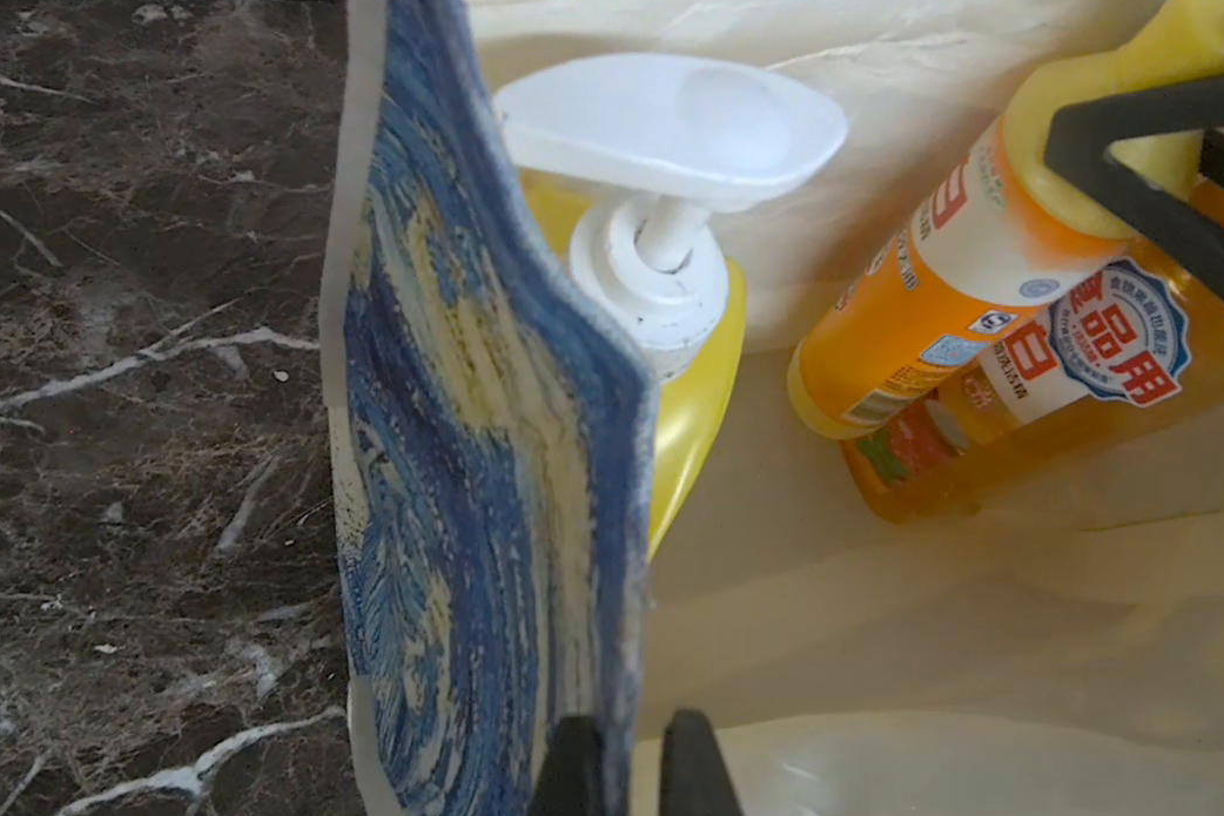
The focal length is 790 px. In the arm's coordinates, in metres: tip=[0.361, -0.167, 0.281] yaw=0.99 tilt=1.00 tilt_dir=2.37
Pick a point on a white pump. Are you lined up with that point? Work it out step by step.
White pump: at (704, 133)
Spot straight below the gripper: (444, 773)
Error right in the image ≈ 0.007 m
Error up in the image ≈ 0.079 m
Image right, in the arm's axes = (cos(yaw), sin(yaw)) = (cos(0.99), sin(0.99)) = (0.549, 0.836)
Image up, in the arm's axes = (-sin(yaw), cos(yaw)) = (-0.836, 0.549)
Move = error right × image right + error up × image up = 0.007 × (0.549, 0.836) + 0.079 × (-0.836, 0.549) = (-0.062, 0.049) m
Goal = tip + move = (0.361, -0.167) + (-0.062, 0.049) = (0.299, -0.118) m
Length of the move = √((-0.062)² + 0.049²) = 0.079 m
Lined up (within 0.02 m)? 0.079 ≥ 0.02, so no
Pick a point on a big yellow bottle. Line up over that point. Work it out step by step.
Big yellow bottle: at (1009, 236)
Spot straight below the gripper: (444, 773)
Error right in the image ≈ 0.132 m
Error up in the image ≈ 0.129 m
Image right, in the arm's axes = (cos(yaw), sin(yaw)) = (cos(0.99), sin(0.99)) = (0.549, 0.836)
Image up, in the arm's axes = (-sin(yaw), cos(yaw)) = (-0.836, 0.549)
Move = error right × image right + error up × image up = 0.132 × (0.549, 0.836) + 0.129 × (-0.836, 0.549) = (-0.035, 0.181) m
Goal = tip + move = (0.361, -0.167) + (-0.035, 0.181) = (0.326, 0.014) m
Length of the move = √((-0.035)² + 0.181²) = 0.184 m
Lined up before the move (within 0.02 m)? 0.184 ≥ 0.02, so no
